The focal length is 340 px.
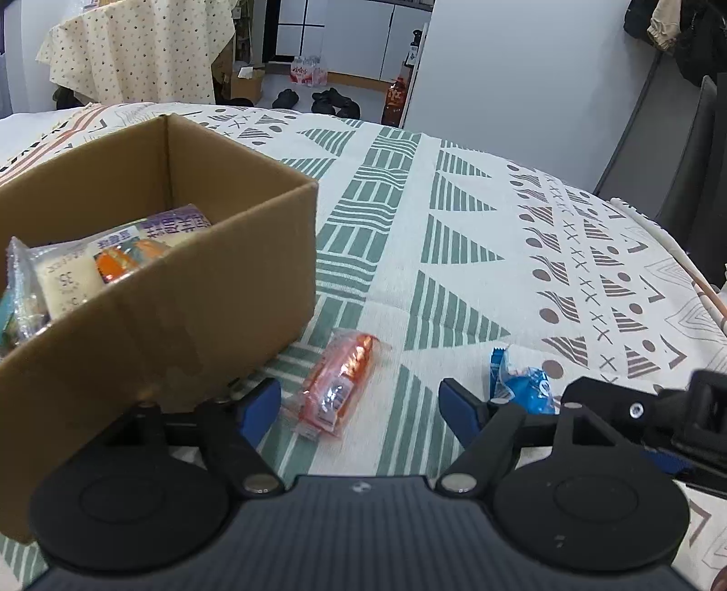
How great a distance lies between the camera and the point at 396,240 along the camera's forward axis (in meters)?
0.259

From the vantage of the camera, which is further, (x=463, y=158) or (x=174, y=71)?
(x=174, y=71)

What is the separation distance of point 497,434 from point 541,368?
144 mm

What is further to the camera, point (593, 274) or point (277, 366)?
point (593, 274)

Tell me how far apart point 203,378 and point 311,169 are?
262 millimetres

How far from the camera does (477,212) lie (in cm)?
30.6

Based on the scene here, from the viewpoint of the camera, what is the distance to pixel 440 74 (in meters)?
1.063

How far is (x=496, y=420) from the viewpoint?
0.085 m

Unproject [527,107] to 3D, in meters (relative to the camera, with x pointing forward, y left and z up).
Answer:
(1.052, -0.663, 0.766)

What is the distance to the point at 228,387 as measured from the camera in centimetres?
14.7

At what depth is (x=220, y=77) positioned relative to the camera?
146.6 centimetres

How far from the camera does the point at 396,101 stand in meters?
1.463

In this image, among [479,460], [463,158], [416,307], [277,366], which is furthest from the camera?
[463,158]

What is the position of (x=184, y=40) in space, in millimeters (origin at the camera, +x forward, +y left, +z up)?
(531, 412, 613)

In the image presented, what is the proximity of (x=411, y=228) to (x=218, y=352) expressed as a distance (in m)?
0.195

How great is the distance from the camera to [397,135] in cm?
40.8

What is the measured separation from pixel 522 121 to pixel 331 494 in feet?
4.761

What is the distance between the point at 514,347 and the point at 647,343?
15.6 centimetres

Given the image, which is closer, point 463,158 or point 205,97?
point 463,158

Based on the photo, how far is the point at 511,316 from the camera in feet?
0.723

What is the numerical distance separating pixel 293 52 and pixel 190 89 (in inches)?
97.33

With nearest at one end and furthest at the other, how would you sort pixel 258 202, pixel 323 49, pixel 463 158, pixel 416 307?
pixel 258 202
pixel 416 307
pixel 463 158
pixel 323 49

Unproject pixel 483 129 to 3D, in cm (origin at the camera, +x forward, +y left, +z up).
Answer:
(118.5, -50.4, 70.3)
